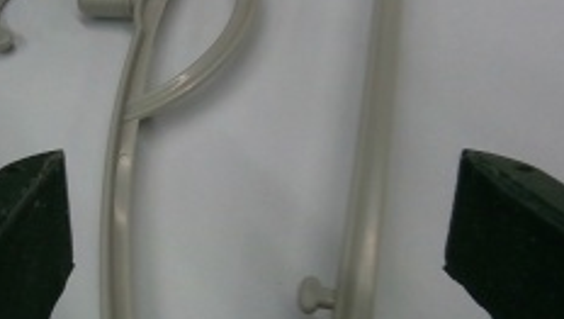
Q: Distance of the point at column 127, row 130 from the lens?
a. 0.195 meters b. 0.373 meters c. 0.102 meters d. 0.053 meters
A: a.
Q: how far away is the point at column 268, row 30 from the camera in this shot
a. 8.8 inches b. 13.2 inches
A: a.
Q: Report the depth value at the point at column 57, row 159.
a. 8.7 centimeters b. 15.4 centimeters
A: a.
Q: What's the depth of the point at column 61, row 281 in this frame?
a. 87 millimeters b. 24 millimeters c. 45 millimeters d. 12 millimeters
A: a.
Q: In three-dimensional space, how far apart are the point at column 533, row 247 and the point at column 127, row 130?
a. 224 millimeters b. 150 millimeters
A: b.
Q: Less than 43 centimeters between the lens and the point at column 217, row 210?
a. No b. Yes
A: b.
